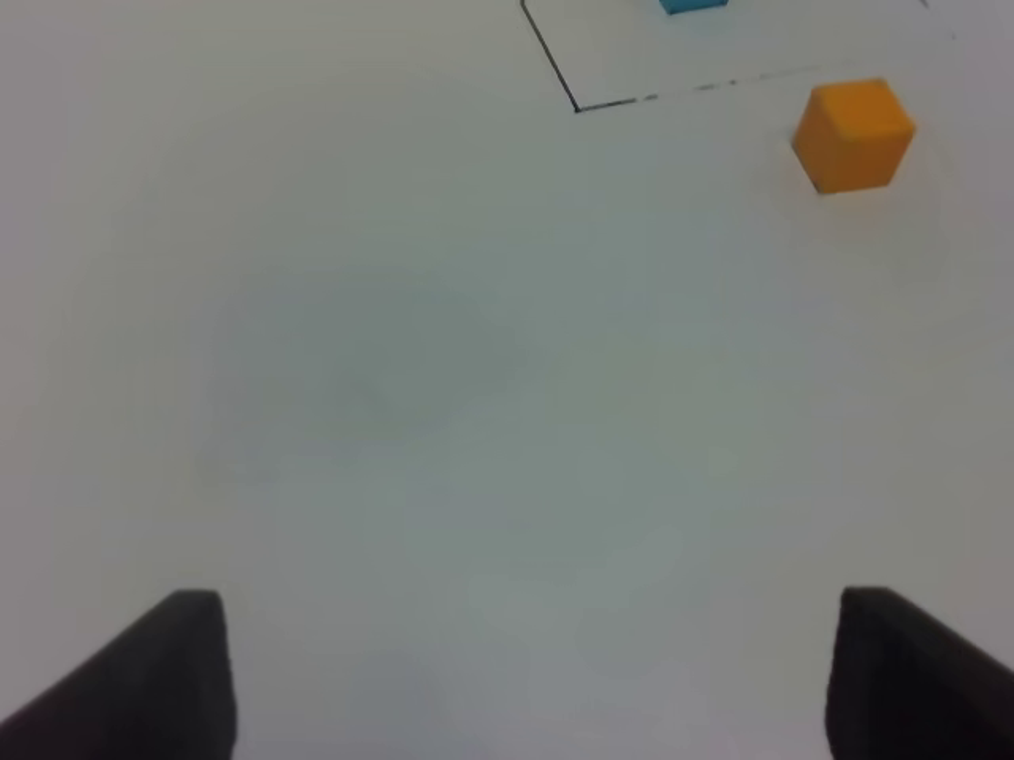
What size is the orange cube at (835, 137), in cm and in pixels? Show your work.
True size ≈ 6.1 cm
Endpoints: (792, 144), (914, 127)
Size in the image = √((914 − 792)² + (144 − 127)²) = 123 px
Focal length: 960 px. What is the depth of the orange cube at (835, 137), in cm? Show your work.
Depth = focal length × true size ÷ size in the image = 960 × 6.1 ÷ 123 = 47.6 cm
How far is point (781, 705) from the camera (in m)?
0.346
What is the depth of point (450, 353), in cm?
42.9
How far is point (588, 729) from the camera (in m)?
0.337
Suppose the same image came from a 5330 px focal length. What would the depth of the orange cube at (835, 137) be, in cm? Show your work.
Depth = focal length × true size ÷ size in the image = 5330 × 6.1 ÷ 123 = 264.3 cm
